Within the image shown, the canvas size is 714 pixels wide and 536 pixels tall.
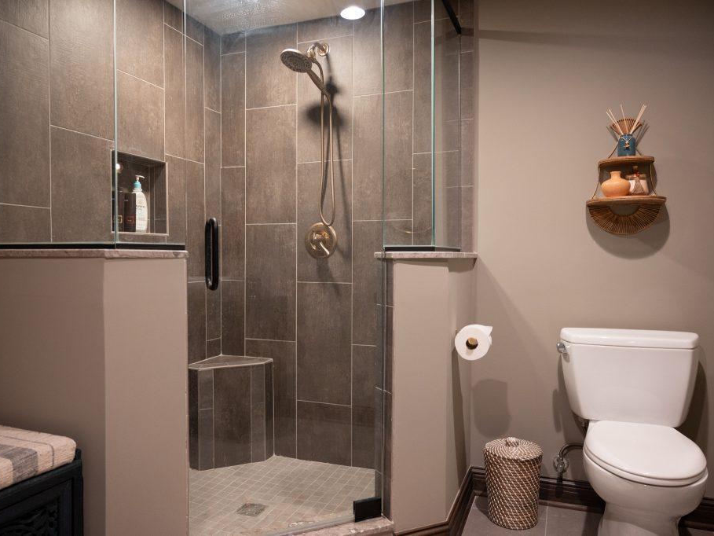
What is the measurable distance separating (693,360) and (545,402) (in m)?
0.64

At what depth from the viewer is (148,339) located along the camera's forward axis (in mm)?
1507

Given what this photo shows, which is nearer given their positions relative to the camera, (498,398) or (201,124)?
(201,124)

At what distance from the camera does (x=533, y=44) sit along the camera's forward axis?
240cm

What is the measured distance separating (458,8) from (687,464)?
84.3 inches

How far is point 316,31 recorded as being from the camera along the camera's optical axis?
77.6 inches

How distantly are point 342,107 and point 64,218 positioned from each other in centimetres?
108

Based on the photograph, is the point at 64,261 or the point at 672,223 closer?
the point at 64,261

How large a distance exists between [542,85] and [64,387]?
229 cm

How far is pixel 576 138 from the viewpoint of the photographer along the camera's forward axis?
236cm

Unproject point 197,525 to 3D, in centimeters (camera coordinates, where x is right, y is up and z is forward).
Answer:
(-60, -96, 189)

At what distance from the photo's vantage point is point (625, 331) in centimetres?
223

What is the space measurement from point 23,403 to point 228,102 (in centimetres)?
133

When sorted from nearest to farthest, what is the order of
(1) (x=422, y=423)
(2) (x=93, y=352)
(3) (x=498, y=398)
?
(2) (x=93, y=352) < (1) (x=422, y=423) < (3) (x=498, y=398)

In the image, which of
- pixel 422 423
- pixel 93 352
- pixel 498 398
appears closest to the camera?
pixel 93 352

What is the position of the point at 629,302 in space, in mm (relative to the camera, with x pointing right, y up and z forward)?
(1213, -155, 2311)

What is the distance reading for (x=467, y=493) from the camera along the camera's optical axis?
237 centimetres

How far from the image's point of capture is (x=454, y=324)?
209 centimetres

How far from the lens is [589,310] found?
2362mm

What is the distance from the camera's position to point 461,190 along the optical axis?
8.15 ft

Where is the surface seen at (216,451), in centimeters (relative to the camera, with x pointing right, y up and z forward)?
(-63, -82, 226)

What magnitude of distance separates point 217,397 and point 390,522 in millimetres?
931
